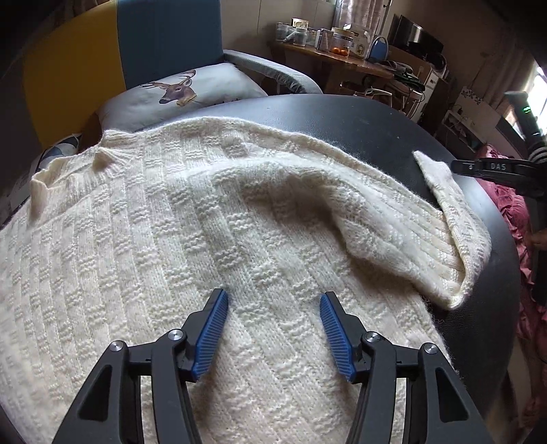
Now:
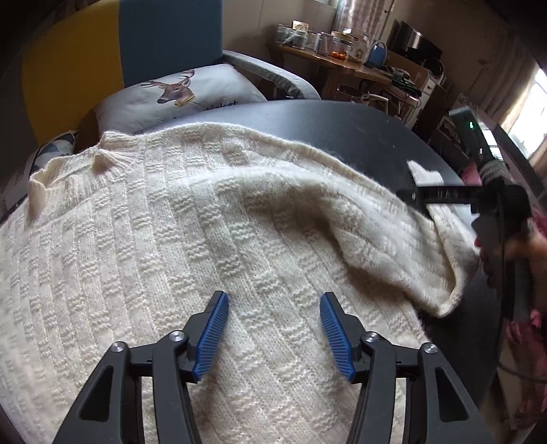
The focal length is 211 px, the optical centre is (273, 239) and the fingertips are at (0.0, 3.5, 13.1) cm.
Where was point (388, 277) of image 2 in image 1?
[394, 268]
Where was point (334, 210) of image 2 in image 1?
[336, 198]
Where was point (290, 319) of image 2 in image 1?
[289, 313]
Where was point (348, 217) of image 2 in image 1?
[350, 205]
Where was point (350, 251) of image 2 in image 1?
[352, 241]
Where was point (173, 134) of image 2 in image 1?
[172, 130]
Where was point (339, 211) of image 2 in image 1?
[341, 199]
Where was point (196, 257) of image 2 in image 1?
[193, 250]
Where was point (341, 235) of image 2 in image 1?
[343, 224]
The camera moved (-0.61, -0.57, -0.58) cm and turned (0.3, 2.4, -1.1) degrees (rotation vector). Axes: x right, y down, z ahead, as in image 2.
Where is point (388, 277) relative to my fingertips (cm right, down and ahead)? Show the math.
In image 1: (394, 268)
Lens distortion: too large to triangulate
Estimated depth ~ 13.2 cm
Right of the camera ~ 8.2 cm
Down from the camera ~ 2.8 cm
From the fingertips = (right, down, depth) - fingertips = (8.2, 2.8, 13.2) - (0.0, 3.5, 13.1) = (8.2, -0.7, 0.1) cm
Between the fingers? no
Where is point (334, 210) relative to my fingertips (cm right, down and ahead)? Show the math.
In image 1: (336, 198)
Lens distortion: small
Corrected for the turn = (336, 198) rotated by (-0.3, -2.4, 1.1) degrees = (327, 201)
Disparity in y = 201 - 210 = -9 px, too small to triangulate
Estimated depth ~ 14.0 cm
Right of the camera ~ 4.3 cm
Down from the camera ~ -1.9 cm
From the fingertips = (right, down, depth) - fingertips = (4.3, -1.9, 14.0) - (0.0, 3.5, 13.1) = (4.3, -5.4, 0.9) cm
Between the fingers? no
